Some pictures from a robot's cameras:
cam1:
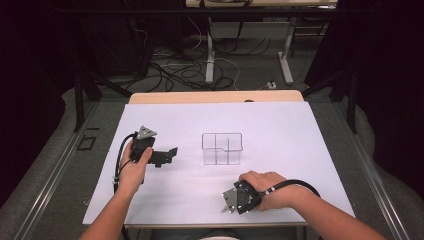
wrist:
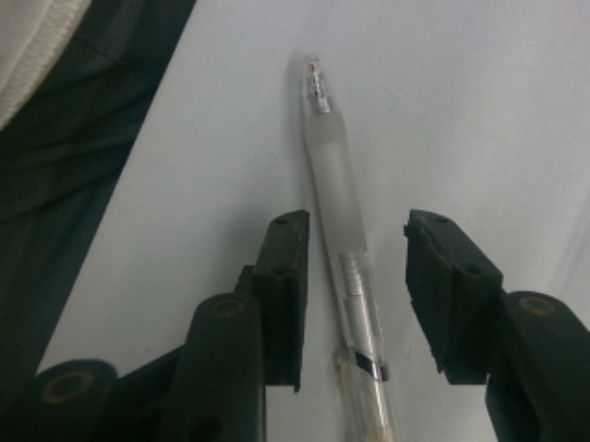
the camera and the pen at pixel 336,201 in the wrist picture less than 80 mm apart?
No.
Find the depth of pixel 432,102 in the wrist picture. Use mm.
125 mm.
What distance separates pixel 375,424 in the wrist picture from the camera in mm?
125 mm.
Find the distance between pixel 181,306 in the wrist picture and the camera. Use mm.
117 mm.
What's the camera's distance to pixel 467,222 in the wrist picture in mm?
133 mm.
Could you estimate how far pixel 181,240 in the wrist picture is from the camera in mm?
115 mm.
